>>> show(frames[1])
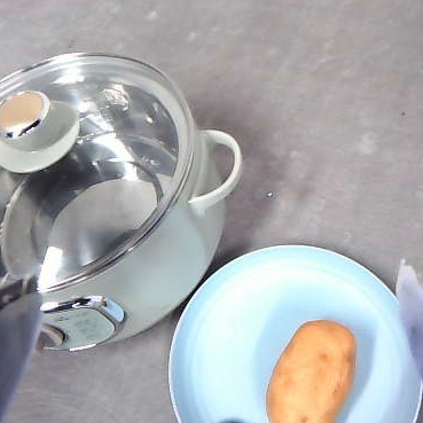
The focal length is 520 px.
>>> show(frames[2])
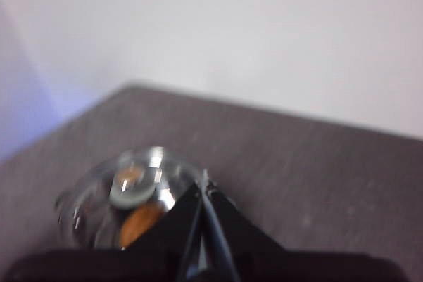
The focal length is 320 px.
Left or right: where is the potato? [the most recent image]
Left.
